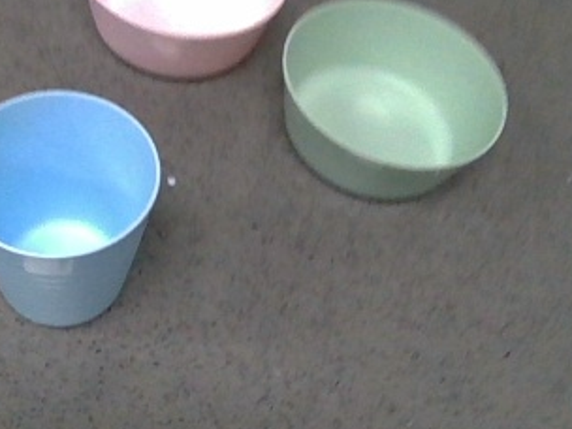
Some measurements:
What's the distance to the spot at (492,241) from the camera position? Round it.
Measured from the camera, the spot at (492,241) is 40 cm away.

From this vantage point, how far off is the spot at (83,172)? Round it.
Seen from the camera, the spot at (83,172) lies at a depth of 32 cm.

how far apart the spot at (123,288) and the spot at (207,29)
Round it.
The estimated distance from the spot at (207,29) to the spot at (123,288) is 19 cm.

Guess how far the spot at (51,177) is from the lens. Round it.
From the viewpoint of this photo, the spot at (51,177) is 32 cm away.

